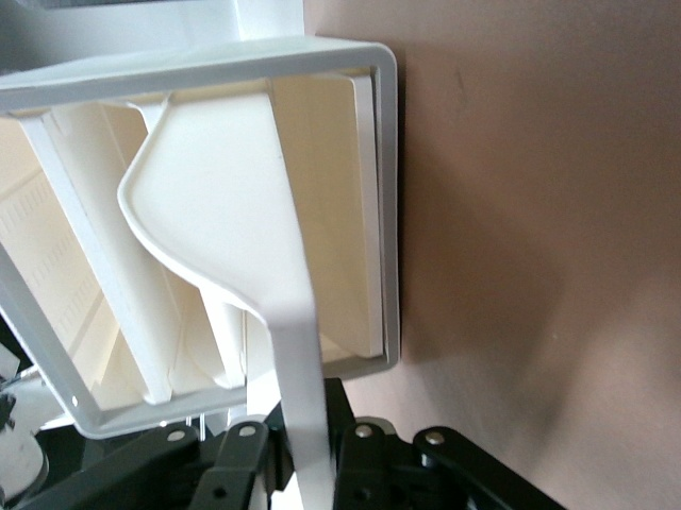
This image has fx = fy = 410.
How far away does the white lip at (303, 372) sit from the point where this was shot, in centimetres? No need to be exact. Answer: 11 cm
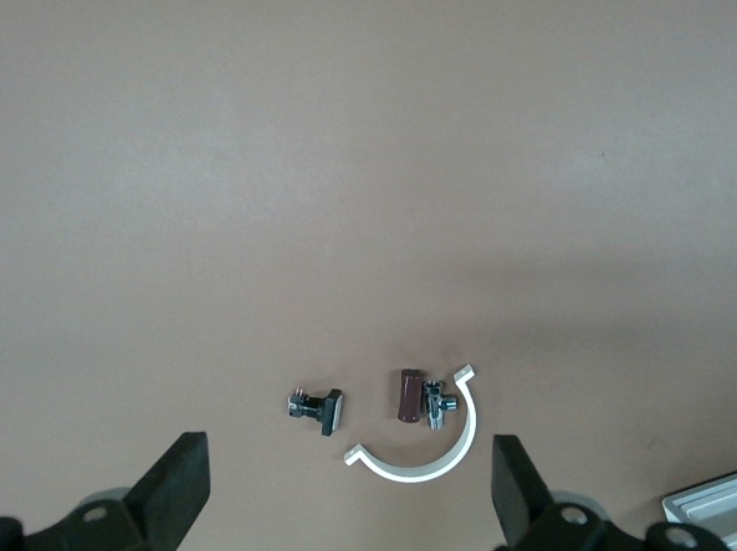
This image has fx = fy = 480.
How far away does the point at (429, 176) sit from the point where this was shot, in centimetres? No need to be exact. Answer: 58 cm
